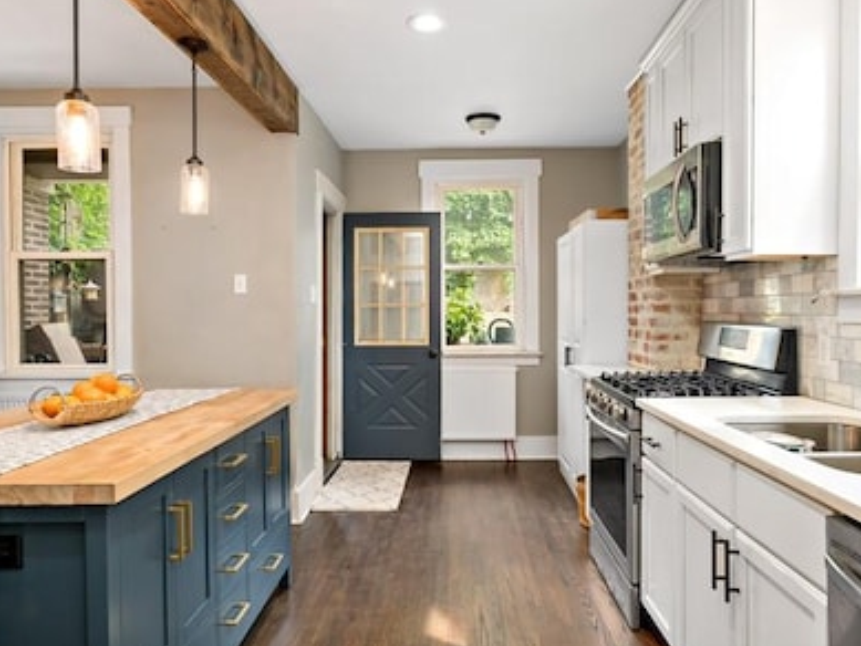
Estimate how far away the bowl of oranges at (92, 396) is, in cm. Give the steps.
Edges: (30, 415), (143, 387)
Actual size ≈ 37.9 cm
Size in the image = sqrt((143 - 30)^2 + (415 - 387)^2) = 116 px
Focal length ≈ 680 px
Distance from the camera = focal length * actual size / size in the image = 680 * 37.9 / 116 = 222.2 cm
